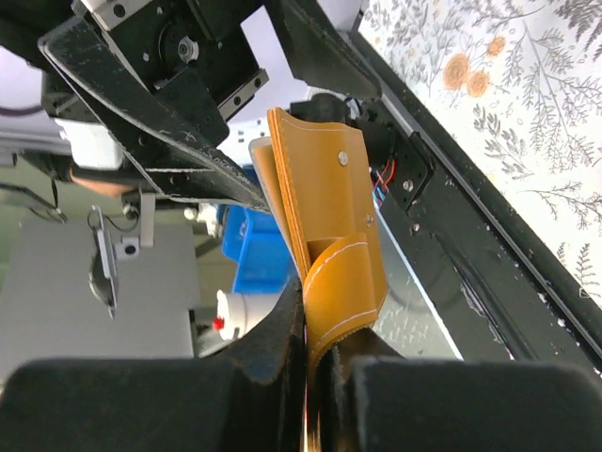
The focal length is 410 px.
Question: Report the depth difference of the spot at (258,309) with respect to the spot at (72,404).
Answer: 0.745 meters.

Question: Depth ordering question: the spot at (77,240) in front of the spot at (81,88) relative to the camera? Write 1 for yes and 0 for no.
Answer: 0

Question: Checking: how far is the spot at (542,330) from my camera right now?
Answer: 0.353 meters.

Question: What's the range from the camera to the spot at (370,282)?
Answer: 0.103 meters.

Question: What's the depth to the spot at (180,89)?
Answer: 0.232 meters.

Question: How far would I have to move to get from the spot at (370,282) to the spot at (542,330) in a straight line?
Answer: 0.329 meters.

